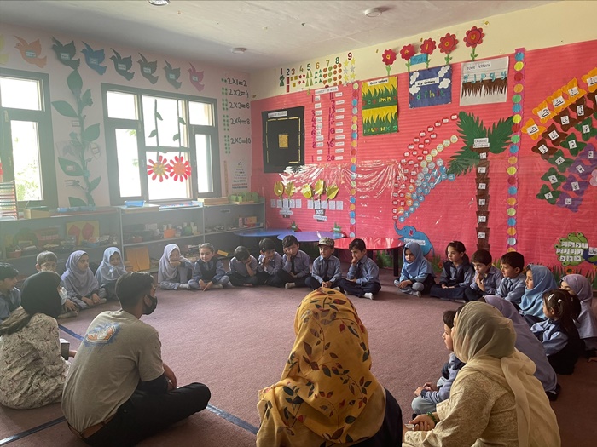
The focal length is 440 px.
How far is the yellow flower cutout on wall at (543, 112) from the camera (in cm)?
470.3
